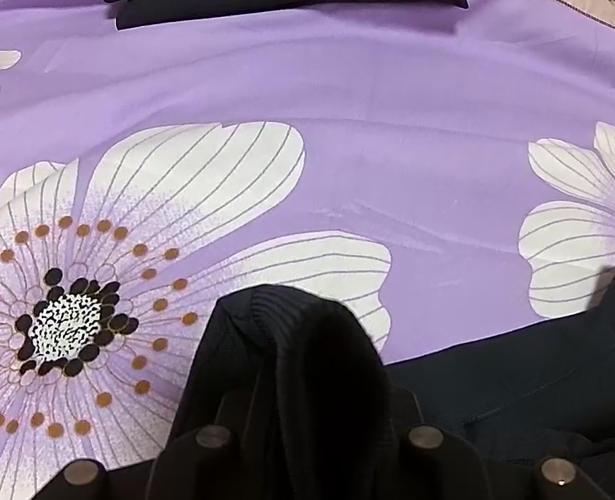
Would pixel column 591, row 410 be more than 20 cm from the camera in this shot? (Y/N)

N

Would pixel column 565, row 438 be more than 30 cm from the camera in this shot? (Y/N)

N

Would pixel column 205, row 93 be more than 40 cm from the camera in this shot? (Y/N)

N

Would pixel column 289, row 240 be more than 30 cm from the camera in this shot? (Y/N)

N

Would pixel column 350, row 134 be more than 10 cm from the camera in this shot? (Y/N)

Y

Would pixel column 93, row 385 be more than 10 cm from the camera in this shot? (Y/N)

Y

